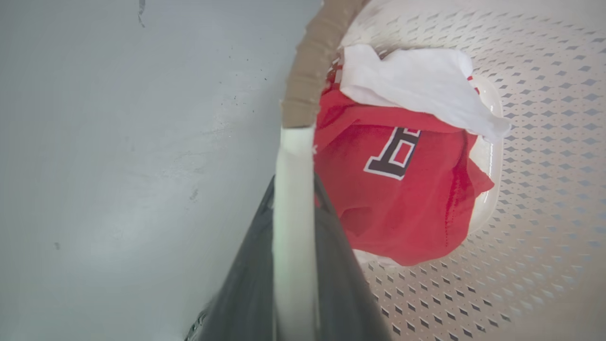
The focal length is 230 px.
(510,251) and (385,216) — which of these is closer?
(385,216)

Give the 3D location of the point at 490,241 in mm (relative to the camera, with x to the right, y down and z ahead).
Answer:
(229, 98, 275)

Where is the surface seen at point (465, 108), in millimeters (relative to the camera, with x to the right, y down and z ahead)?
(131, -42, 184)

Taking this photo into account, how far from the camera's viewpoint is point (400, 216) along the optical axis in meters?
0.18

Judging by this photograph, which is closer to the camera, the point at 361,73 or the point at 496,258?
the point at 361,73

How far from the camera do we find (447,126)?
0.18 m

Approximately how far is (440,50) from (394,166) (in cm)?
10.4

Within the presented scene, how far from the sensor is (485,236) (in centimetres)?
28.0

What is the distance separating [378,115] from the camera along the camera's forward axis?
173mm

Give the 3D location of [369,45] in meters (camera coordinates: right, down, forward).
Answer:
(0.048, -0.084, 0.167)

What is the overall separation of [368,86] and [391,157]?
5.5cm

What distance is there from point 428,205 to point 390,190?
0.04 meters

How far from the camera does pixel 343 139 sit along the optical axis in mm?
172

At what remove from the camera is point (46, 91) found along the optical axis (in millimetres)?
281

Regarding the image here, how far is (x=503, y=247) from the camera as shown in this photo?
0.26 metres

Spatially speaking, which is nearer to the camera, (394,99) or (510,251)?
(394,99)

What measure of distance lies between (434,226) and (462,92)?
0.12 m

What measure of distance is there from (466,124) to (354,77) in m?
0.10

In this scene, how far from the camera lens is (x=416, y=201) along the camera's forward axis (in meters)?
0.18

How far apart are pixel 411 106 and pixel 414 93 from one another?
0.040 ft

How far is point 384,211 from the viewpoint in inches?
6.80
